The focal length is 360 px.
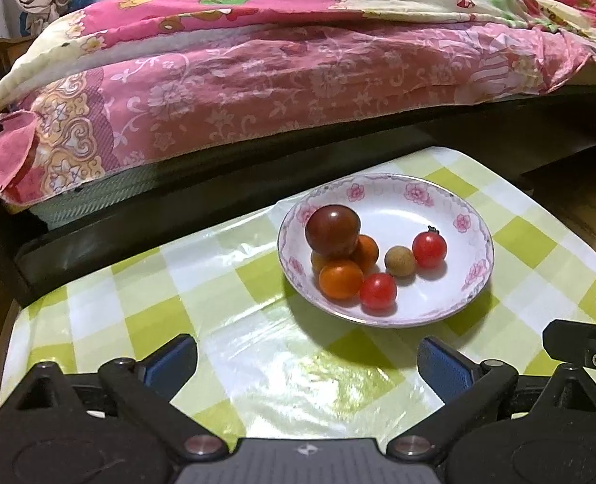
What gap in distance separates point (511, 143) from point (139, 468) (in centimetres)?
62.7

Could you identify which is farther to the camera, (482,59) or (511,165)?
(511,165)

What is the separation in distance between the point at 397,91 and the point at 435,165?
0.327ft

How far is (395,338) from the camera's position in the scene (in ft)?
0.820

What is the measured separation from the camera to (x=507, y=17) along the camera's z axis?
48.5cm

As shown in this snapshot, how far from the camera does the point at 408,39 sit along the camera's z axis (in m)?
0.366

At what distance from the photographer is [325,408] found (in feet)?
0.703

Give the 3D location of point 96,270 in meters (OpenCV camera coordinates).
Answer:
(-0.212, 0.029, 0.330)

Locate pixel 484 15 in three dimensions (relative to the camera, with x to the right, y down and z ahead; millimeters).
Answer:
(296, -368, 427)

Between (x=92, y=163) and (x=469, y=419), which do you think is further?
(x=92, y=163)

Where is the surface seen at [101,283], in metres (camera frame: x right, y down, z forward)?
(-0.192, 0.039, 0.308)

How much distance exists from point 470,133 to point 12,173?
557 mm

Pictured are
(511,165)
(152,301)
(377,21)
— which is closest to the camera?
(152,301)

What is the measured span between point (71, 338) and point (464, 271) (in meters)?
0.345

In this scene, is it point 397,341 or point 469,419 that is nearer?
point 469,419

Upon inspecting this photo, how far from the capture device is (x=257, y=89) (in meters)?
0.323

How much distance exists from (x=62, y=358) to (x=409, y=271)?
0.994 ft

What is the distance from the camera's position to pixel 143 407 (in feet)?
0.227

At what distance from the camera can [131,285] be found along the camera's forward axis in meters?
0.306

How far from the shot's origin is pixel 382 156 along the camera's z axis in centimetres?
40.7

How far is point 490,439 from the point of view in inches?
2.10

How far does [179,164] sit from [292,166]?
117 mm

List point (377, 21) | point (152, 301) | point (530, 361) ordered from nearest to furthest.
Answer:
point (530, 361) → point (152, 301) → point (377, 21)
